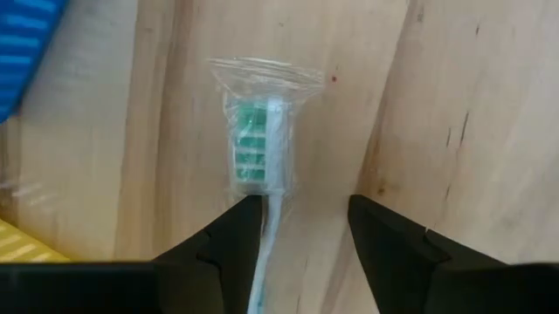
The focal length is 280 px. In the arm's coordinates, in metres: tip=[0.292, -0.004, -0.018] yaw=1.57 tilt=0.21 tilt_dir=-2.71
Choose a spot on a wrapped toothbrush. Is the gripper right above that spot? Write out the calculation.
Wrapped toothbrush: pixel (258, 153)
Going straight down, the gripper lands at: (308, 209)
Offset right in the image ≈ -0.018 m
Offset up in the image ≈ 0.023 m
Image right, in the arm's axes = (cos(yaw), sin(yaw)) = (cos(1.57), sin(1.57)) = (0.001, 1.000)
Image up, in the arm's axes = (-sin(yaw), cos(yaw)) = (-1.000, 0.001)
Move = offset right × image right + offset up × image up = -0.018 × (0.001, 1.000) + 0.023 × (-1.000, 0.001) = (-0.023, -0.018) m
Goal = tip + move = (0.292, -0.004) + (-0.023, -0.018) = (0.269, -0.022) m
Distance to move = √((-0.023)² + (-0.018)²) = 0.029 m
Lined up (within 0.02 m)? 0.029 ≥ 0.02, so no
